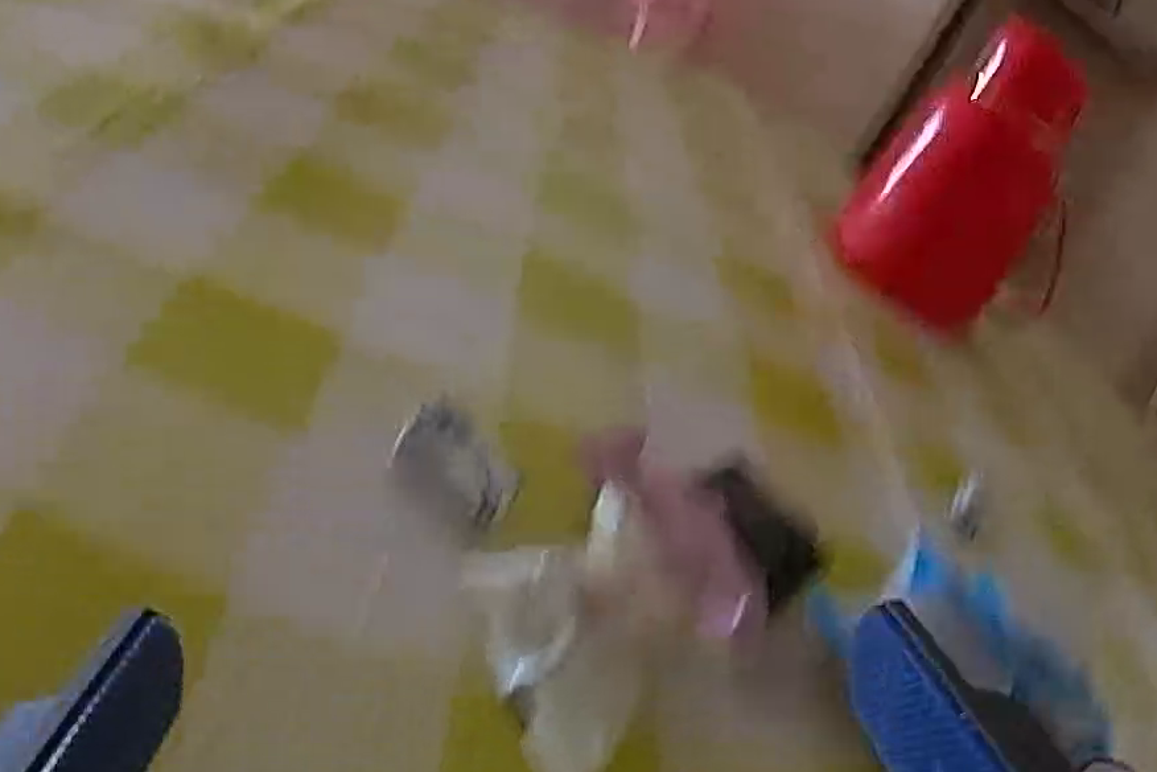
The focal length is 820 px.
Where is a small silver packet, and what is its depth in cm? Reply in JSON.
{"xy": [449, 455], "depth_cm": 22.7}
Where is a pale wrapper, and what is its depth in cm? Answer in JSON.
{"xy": [568, 652], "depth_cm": 18.5}
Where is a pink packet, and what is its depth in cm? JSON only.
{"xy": [692, 534], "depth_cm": 23.5}
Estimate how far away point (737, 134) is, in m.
0.732
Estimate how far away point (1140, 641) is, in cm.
36.3
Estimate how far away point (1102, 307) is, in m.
1.141
